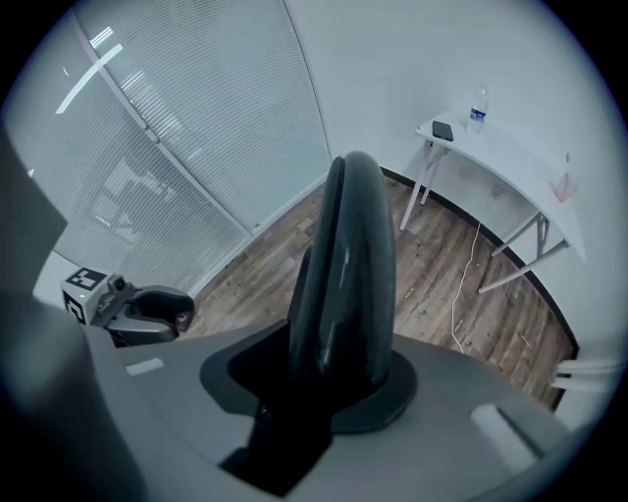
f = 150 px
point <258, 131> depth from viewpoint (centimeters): 85.1
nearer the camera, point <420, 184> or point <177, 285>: point <420, 184>
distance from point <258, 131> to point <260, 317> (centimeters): 135.7
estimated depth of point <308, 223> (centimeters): 131.7
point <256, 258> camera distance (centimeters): 129.6
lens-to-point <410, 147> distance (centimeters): 90.8
